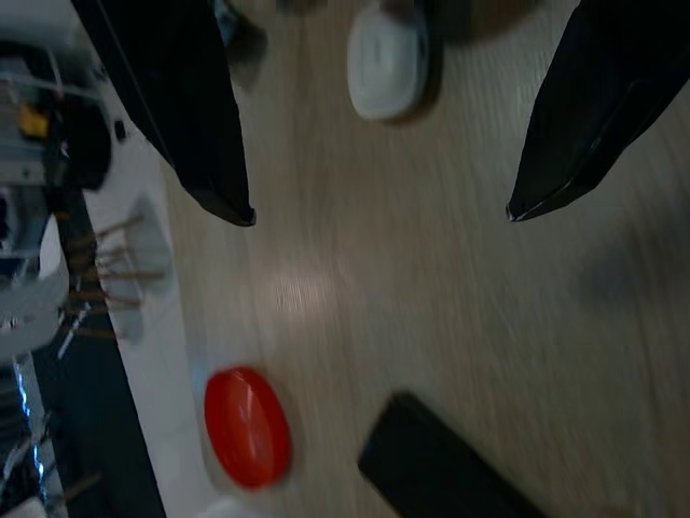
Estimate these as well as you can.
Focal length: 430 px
Input: Distance of the point at (378, 389) from the lens (cm)? Leave out the unit.
Output: 26.5
Input: Pick the nearer of the point at (485, 298) and the point at (339, 477).
Output: point at (485, 298)
Input: What's the depth to the point at (377, 123) (cm)? Leave out the unit.
Output: 23.5
Input: Depth estimate for the point at (563, 124), please. In cm, please. Leave out the unit.
Output: 8.2
Input: Assess if the point at (457, 81) is at a larger distance from the camera than the point at (622, 404). True or false?
Output: true
Input: Quick check: how far is the point at (377, 123) from the point at (378, 389) (cm)? Leave out the unit.
Output: 15.8
